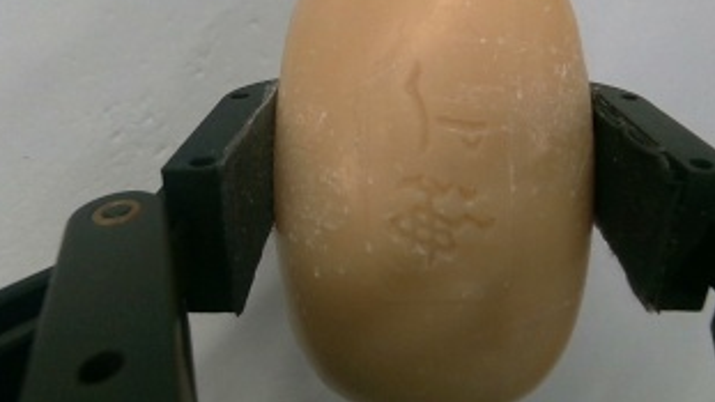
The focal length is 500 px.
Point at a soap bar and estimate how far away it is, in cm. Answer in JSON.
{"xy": [435, 150], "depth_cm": 7.5}
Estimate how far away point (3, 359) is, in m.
0.06
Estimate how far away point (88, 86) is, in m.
0.13
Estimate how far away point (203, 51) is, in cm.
13.3
